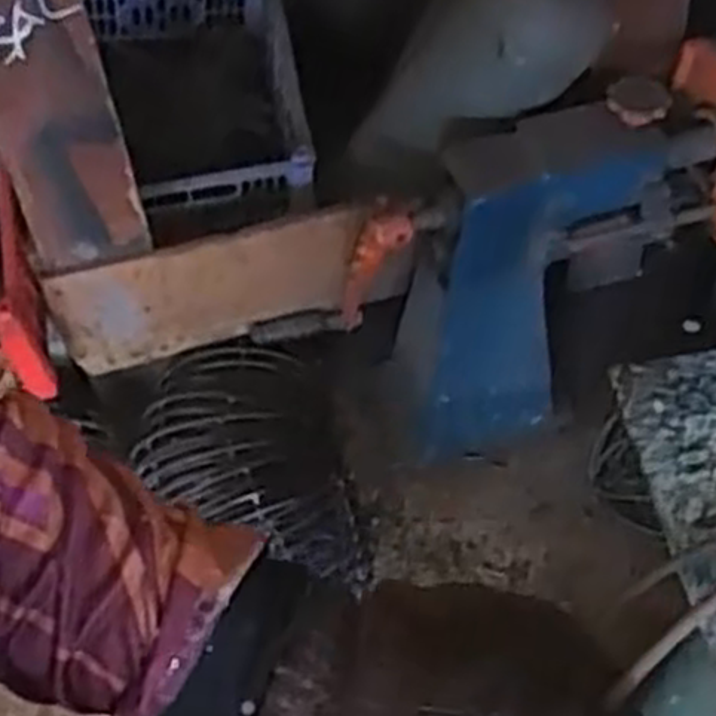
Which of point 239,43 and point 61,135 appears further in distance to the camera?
point 239,43

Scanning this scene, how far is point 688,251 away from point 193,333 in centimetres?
63.7

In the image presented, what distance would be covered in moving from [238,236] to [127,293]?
0.151 m

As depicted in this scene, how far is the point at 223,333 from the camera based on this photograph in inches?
57.81

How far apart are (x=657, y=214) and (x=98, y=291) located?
65.3 cm

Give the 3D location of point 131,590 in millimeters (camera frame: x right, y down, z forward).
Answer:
(-69, 70, 349)

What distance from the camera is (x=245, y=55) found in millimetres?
1678

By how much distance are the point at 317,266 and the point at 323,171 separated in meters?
0.133

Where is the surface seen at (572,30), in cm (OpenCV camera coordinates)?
(22.3, -34.0, 119.5)

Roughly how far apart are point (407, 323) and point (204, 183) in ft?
0.998

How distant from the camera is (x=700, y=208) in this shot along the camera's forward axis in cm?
125.9

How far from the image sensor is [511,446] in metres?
1.437

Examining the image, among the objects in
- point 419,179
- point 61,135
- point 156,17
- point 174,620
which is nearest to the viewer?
point 174,620

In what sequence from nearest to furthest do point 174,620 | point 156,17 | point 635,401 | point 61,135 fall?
point 174,620 → point 635,401 → point 61,135 → point 156,17

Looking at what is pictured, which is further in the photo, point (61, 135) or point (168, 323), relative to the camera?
point (168, 323)

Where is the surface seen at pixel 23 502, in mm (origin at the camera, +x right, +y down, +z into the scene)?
(-100, 43, 346)

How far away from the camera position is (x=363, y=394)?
1.453m

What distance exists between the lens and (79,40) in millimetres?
1109

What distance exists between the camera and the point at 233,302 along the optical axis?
142.7cm

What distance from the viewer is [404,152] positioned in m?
1.379

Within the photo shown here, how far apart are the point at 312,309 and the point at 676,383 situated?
3.402ft

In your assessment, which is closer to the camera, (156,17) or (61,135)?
(61,135)

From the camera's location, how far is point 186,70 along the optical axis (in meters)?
1.674
